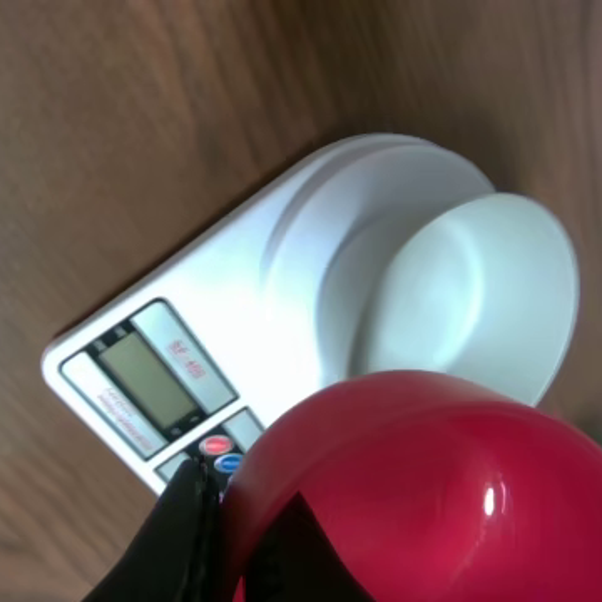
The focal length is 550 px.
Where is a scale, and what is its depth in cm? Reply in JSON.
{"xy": [378, 268], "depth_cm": 19.9}
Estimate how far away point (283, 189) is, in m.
0.237
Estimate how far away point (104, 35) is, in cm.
21.1
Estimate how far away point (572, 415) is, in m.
0.413
